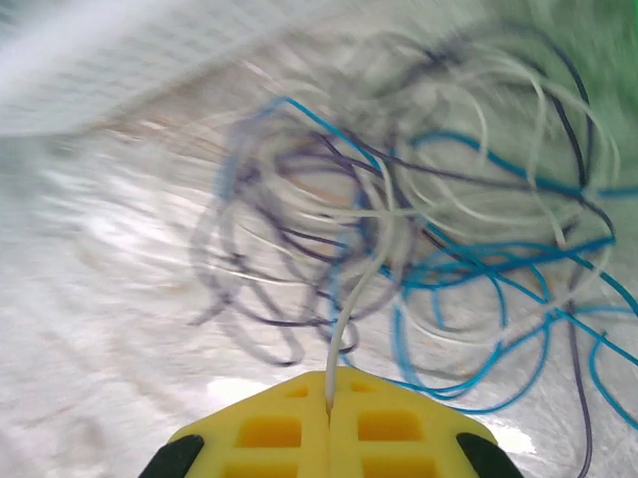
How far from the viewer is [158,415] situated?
22.5 cm

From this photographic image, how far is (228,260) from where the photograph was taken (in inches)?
8.28

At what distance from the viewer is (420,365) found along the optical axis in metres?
0.182

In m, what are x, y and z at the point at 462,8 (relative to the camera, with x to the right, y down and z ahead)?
(0.062, -0.100, 0.174)

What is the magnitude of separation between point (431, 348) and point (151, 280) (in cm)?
15.1

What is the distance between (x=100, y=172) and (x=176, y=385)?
0.419 feet

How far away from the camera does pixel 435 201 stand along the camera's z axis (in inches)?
7.04

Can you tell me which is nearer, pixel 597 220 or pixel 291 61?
pixel 597 220

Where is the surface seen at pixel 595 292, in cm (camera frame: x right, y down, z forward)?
(11.1, 2.2, 16.1)

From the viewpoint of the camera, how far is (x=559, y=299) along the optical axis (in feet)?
0.540

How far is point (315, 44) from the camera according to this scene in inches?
7.65

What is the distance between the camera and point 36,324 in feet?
0.823

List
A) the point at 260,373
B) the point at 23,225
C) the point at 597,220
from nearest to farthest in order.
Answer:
the point at 597,220, the point at 260,373, the point at 23,225

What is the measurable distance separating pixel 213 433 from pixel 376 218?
0.135m

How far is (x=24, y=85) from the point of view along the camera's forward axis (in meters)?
0.114

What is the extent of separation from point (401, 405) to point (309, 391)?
0.019m

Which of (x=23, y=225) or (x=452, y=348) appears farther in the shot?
(x=23, y=225)
